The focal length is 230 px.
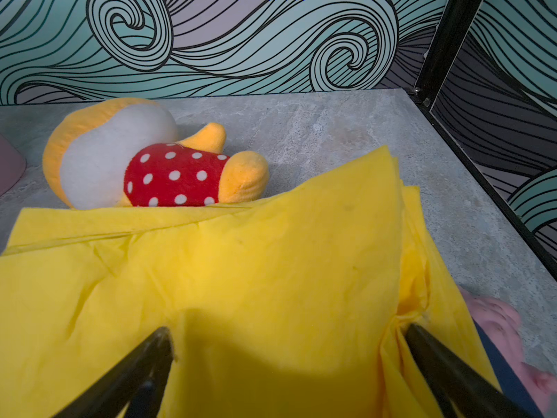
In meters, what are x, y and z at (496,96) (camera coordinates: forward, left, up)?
(0.296, -0.287, 0.139)

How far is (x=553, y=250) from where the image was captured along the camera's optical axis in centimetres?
24.5

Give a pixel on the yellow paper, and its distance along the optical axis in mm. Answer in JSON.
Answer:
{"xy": [269, 253], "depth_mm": 110}

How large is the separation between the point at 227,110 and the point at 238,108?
1.7 centimetres

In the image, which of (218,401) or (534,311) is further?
(534,311)

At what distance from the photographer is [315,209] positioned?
11.1cm

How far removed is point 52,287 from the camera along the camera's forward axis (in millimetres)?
98

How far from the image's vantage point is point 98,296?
3.98 inches

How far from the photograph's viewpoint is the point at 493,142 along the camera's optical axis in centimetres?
30.6

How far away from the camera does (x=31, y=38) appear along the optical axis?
0.35 metres

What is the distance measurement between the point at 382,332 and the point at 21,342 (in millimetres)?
137

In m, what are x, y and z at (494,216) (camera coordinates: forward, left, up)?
(0.220, -0.209, -0.007)

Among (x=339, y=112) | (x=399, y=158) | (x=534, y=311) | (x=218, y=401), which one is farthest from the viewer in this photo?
(x=339, y=112)

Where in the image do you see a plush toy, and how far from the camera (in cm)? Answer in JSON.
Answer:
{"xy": [145, 159], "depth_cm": 18.7}

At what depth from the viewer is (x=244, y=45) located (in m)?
0.37

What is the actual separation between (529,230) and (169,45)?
538 millimetres

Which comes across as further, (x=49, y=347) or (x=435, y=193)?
(x=435, y=193)

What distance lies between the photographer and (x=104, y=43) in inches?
14.23

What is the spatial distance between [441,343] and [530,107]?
34.0cm
